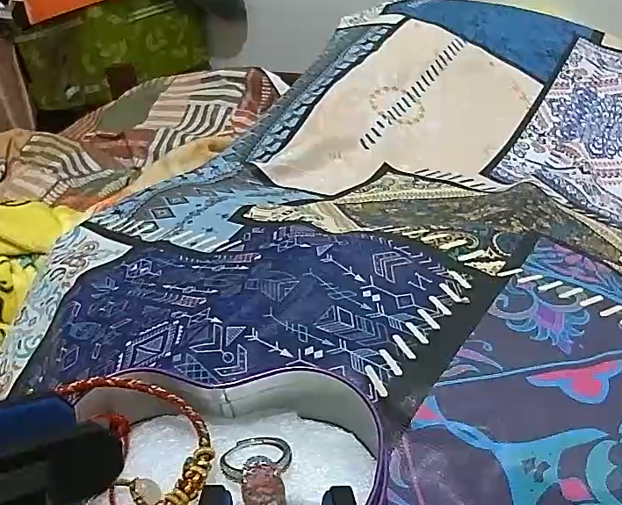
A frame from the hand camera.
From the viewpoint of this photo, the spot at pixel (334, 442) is 5.9 inches away.
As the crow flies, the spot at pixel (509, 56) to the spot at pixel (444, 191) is 10.0 inches.
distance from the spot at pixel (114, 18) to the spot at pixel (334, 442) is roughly 58.3 inches
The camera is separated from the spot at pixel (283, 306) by 8.9 inches.
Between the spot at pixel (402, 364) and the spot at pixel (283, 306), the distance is 2.3 inches.
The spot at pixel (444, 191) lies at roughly 16.2 inches from the camera.
